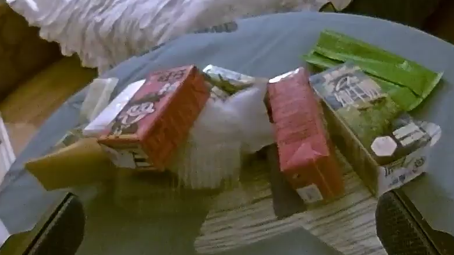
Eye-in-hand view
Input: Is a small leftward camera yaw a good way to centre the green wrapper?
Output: No.
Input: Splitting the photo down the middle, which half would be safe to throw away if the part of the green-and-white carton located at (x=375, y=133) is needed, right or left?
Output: Left.
